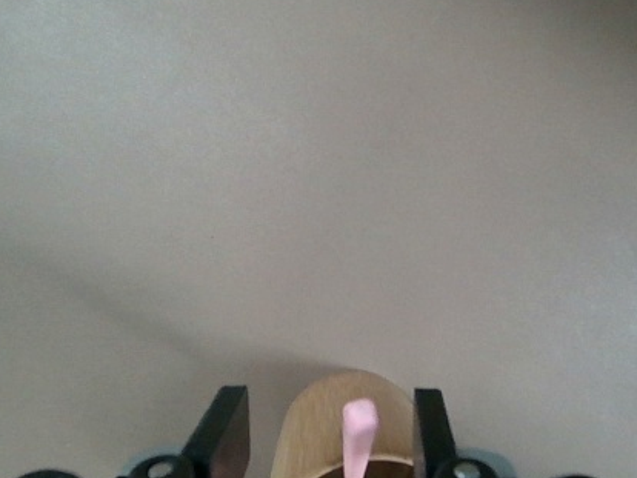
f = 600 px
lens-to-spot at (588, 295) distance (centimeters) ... 34
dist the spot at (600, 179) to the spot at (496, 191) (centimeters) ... 7
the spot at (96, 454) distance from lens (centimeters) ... 34
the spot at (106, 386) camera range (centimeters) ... 34
